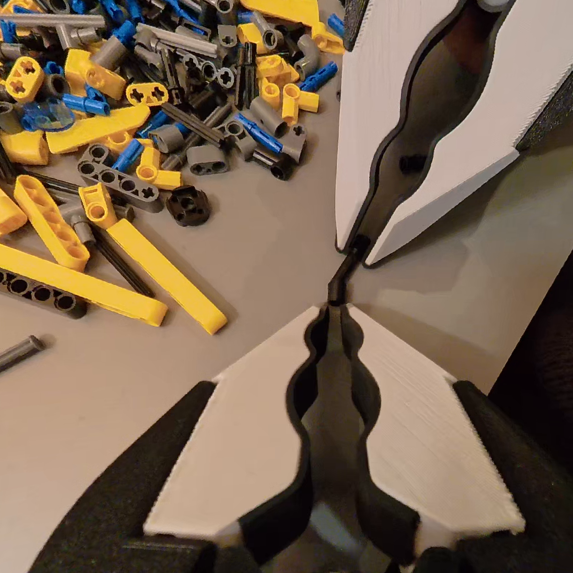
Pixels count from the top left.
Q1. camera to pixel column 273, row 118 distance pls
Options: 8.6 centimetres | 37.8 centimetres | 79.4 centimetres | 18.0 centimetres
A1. 18.0 centimetres

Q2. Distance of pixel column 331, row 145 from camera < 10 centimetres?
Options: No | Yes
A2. No

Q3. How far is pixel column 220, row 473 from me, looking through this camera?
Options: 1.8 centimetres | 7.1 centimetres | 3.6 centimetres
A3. 7.1 centimetres

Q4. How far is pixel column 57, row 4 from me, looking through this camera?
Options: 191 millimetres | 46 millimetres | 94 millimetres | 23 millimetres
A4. 191 millimetres

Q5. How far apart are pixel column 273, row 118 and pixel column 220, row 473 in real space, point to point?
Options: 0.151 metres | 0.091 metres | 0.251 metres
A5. 0.151 metres

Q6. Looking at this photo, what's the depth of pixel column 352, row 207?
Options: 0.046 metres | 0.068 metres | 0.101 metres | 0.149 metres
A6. 0.149 metres

